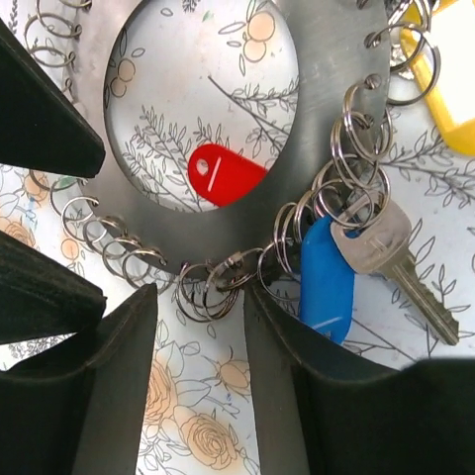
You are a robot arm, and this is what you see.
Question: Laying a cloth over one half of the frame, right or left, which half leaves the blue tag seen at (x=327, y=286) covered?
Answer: right

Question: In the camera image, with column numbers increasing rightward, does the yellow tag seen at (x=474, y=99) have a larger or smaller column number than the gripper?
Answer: larger

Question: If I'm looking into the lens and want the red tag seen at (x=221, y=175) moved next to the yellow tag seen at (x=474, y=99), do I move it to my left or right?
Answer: left

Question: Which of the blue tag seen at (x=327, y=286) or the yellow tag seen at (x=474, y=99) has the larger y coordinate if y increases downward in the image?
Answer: the blue tag

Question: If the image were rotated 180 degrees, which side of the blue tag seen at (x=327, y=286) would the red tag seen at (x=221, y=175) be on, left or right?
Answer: right

